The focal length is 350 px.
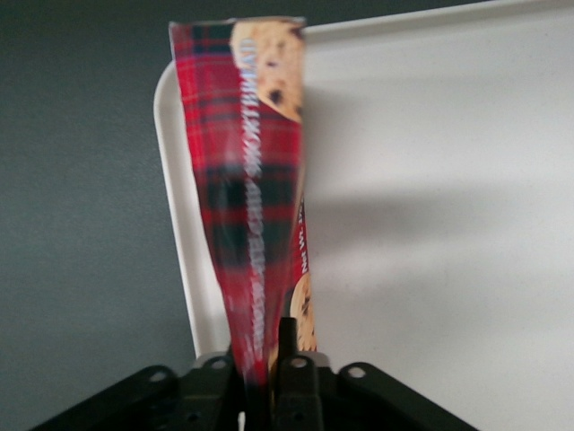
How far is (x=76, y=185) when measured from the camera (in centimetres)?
19.5

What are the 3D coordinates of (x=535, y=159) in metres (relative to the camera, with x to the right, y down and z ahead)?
(0.136, -0.034, 0.191)

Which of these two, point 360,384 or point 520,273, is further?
point 520,273

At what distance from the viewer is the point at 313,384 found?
100mm

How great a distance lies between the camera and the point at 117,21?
18.6 cm

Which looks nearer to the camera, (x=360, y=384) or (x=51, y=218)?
(x=360, y=384)

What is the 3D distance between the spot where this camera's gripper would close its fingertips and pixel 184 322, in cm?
6.4

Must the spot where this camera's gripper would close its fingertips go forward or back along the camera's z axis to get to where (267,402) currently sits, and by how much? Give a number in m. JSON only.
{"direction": "back", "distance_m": 0.052}

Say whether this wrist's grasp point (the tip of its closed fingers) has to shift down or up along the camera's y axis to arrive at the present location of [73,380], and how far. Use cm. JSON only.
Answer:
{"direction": "down", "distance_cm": 4.4}

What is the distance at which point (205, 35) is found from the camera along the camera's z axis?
107 mm

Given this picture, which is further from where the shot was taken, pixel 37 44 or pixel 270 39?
pixel 37 44

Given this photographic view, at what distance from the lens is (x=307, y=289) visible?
0.638 ft

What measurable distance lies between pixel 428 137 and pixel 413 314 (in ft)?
0.33

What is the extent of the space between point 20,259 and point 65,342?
0.182ft

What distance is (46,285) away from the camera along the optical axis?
0.20 m

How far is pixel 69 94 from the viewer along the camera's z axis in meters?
0.19

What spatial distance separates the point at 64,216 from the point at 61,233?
1.0cm

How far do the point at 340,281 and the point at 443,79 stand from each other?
0.12 m

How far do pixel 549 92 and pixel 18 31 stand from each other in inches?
11.35

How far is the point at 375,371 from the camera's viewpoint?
0.11 m

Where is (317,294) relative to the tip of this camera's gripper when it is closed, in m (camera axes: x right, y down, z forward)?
(0.028, -0.009, 0.037)

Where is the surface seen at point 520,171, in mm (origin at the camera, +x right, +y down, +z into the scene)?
(128, -27, 191)

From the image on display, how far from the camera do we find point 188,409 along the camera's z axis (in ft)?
0.29

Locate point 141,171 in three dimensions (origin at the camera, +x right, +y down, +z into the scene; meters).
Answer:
(-0.083, -0.027, 0.194)

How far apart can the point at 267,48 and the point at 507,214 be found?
16.3cm
